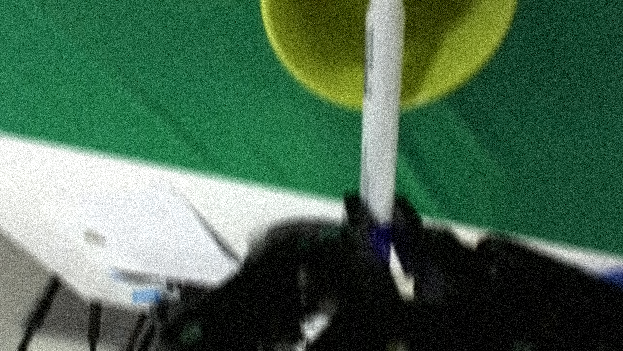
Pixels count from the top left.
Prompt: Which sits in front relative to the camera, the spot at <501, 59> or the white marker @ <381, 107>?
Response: white marker @ <381, 107>

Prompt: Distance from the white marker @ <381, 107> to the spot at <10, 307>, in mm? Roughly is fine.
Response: 1844

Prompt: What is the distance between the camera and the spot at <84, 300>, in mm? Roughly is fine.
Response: 1458

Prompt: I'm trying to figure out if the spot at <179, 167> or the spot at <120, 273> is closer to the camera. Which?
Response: spot at <179, 167>

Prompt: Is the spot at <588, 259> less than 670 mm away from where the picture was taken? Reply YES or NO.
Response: YES.

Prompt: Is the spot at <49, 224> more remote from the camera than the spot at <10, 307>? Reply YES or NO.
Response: NO.

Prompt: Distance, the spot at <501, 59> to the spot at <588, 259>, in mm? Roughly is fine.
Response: 370

